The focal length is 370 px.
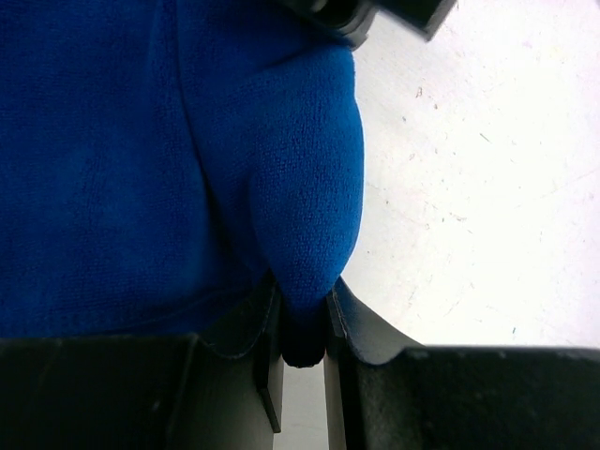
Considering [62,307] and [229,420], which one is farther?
[62,307]

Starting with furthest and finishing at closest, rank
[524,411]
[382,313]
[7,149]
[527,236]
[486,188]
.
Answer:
[527,236], [486,188], [382,313], [7,149], [524,411]

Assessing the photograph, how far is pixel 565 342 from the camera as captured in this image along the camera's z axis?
305 mm

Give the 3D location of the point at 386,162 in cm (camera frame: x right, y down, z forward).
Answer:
(4.4, -3.8, 20.3)

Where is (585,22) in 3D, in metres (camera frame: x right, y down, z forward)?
(0.224, -0.168, 0.294)

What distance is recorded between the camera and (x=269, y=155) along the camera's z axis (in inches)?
5.19

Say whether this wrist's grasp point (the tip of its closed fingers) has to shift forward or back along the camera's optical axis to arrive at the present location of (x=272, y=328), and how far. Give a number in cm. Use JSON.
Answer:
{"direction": "back", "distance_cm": 6.1}

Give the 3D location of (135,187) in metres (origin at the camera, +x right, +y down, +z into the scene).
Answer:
(-0.065, -0.016, 0.139)

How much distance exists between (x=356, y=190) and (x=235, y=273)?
6.2 centimetres

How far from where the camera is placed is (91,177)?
13.3cm

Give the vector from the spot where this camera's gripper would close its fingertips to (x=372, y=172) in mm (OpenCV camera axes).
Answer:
(36, -49, 49)

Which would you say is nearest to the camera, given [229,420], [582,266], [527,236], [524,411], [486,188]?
[524,411]

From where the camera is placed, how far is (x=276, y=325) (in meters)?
0.09

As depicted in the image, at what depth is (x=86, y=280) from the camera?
13.2 cm

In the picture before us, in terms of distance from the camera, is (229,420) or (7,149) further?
(7,149)

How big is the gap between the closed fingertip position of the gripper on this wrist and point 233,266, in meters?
0.03

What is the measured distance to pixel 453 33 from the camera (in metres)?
0.22

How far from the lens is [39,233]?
128 millimetres

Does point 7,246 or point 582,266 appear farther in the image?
point 582,266

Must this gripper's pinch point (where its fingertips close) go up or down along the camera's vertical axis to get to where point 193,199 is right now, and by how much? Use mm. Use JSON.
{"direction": "up", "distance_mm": 30}

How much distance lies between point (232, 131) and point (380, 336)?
3.70 inches

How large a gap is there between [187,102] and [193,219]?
0.04 meters

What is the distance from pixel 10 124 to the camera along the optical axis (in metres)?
0.12

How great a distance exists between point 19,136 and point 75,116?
0.02 metres

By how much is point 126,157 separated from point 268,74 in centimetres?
6.2

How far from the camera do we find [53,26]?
126mm

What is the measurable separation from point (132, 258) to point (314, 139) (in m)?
0.08
